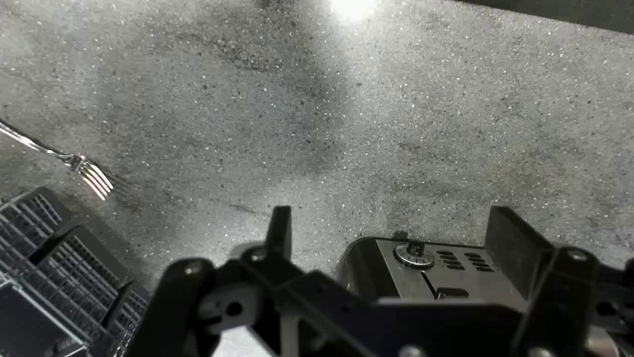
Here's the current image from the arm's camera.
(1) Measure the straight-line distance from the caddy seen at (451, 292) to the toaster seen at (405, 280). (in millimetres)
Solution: 61mm
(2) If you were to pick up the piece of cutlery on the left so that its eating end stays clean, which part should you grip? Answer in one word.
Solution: Handle
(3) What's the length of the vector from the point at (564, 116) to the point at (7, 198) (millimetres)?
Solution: 686mm
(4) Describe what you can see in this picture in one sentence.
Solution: A speckled grey surface holds a metal fork on the left, a dark slatted container with compartments at the lower left, and a silver and black appliance with a dial, which looks like a toaster, partly hidden behind my black gripper at the bottom.
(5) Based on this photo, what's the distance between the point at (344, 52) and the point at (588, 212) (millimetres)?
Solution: 418mm
